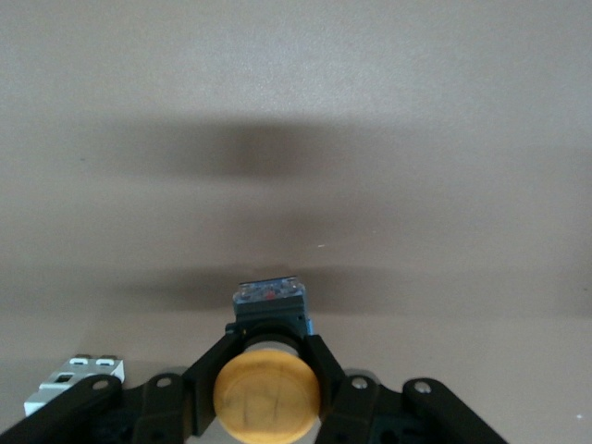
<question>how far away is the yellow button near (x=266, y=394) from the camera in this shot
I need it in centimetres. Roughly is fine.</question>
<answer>12 centimeters</answer>
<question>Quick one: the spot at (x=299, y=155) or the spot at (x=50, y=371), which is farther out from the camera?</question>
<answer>the spot at (x=50, y=371)</answer>
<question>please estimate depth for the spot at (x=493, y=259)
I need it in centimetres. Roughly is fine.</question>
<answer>22 centimeters</answer>
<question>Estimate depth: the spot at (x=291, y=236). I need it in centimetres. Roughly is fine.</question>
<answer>22 centimeters</answer>
